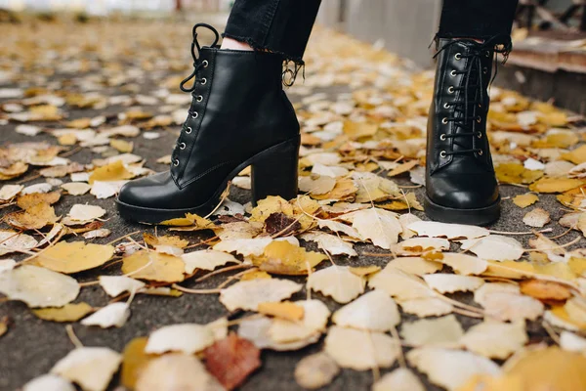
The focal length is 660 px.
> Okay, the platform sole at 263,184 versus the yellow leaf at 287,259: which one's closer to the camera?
The yellow leaf
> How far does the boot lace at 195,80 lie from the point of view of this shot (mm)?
About 832 mm
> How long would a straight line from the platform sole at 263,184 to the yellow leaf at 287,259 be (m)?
About 0.161 m
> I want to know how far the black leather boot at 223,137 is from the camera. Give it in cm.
About 82.9 cm
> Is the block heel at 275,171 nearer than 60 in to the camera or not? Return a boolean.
True
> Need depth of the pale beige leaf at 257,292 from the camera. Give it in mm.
About 683 mm
